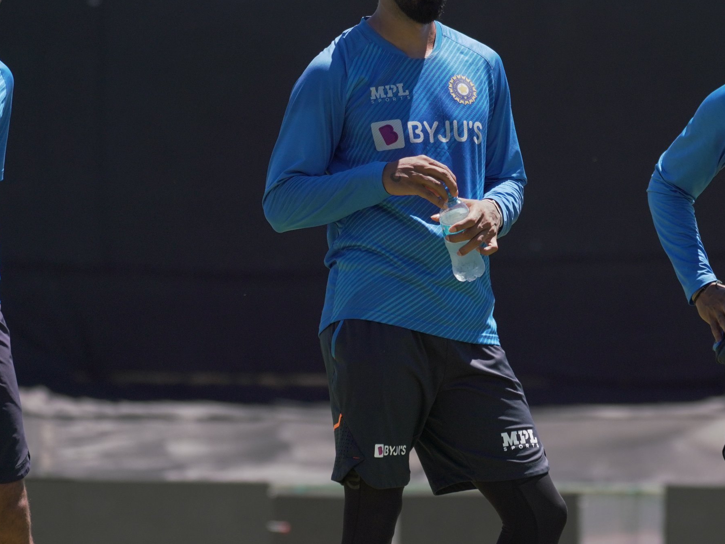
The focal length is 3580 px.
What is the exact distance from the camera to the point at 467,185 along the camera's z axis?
29.9 feet

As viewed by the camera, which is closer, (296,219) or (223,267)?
(296,219)

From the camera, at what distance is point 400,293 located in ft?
29.1

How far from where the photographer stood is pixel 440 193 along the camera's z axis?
8554 mm

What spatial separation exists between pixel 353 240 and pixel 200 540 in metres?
14.2

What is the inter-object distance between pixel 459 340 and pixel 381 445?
1.21 feet

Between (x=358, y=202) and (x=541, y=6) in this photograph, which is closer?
(x=358, y=202)

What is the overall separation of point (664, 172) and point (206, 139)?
17695mm

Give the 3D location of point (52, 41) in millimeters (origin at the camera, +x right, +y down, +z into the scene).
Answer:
(-2370, -1763, 27407)

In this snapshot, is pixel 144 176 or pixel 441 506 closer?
pixel 441 506

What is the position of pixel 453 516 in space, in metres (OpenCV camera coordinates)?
(0.58, 1.56, 22.88)

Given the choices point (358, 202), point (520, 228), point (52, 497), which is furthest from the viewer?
point (520, 228)

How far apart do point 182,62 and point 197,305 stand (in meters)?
1.88

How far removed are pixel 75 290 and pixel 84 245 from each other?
352 millimetres

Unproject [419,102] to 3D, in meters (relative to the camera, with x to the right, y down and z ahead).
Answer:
(0.14, -0.43, 9.06)

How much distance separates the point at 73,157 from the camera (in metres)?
27.3

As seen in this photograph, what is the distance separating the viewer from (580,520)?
22.9 metres

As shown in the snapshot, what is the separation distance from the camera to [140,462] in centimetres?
2637

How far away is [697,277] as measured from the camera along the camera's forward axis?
973 cm

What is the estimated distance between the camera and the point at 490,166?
31.0 feet

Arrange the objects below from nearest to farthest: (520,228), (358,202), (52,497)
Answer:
1. (358,202)
2. (52,497)
3. (520,228)

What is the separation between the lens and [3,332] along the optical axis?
9.18 metres

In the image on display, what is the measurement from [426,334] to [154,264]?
61.5 feet
